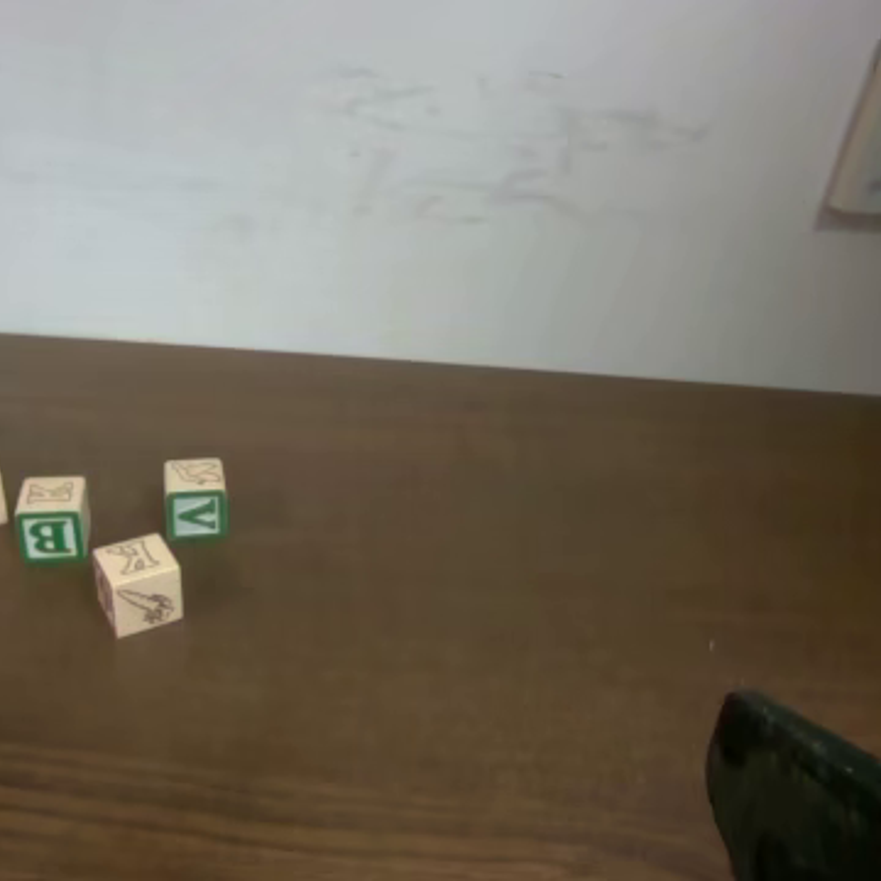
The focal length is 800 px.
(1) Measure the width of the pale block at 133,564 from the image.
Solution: 4 cm
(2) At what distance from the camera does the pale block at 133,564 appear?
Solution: 34 cm
